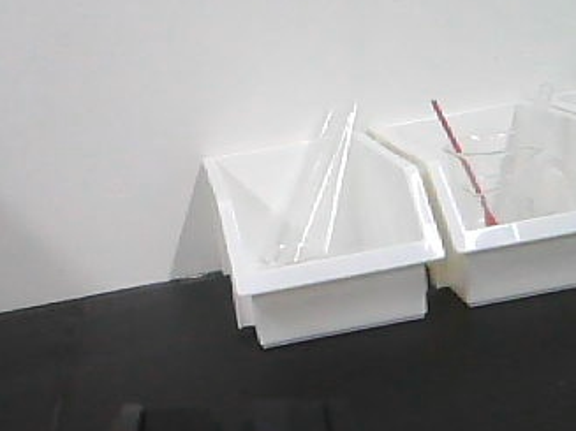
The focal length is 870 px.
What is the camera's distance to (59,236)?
81.2 centimetres

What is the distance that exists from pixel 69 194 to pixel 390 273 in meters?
0.33

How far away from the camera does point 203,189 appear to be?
0.82 metres

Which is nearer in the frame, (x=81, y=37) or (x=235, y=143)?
(x=81, y=37)

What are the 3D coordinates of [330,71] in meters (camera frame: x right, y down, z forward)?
(0.039, -0.135, 0.823)

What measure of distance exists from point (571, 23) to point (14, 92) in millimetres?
526

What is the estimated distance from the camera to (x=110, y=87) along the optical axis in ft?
2.58

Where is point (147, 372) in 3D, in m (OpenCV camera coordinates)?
(-0.105, 0.117, 0.640)

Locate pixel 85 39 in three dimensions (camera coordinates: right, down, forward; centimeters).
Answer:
(-18.1, -15.7, 77.4)

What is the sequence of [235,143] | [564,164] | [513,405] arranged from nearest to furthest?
[513,405], [564,164], [235,143]

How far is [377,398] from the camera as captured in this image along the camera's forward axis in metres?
0.55

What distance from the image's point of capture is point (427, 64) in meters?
0.84

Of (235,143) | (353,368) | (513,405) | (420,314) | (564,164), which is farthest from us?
(235,143)

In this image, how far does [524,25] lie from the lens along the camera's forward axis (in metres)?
0.85

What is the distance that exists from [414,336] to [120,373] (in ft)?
0.72

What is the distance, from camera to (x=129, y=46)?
2.568 feet

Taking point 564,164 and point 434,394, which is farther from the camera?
point 564,164

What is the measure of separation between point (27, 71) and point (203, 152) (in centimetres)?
17.5

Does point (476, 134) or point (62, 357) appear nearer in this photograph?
point (62, 357)

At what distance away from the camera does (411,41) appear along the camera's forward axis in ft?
2.73

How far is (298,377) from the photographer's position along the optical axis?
594 mm

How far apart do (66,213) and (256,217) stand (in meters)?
0.18

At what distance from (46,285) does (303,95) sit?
0.999 feet
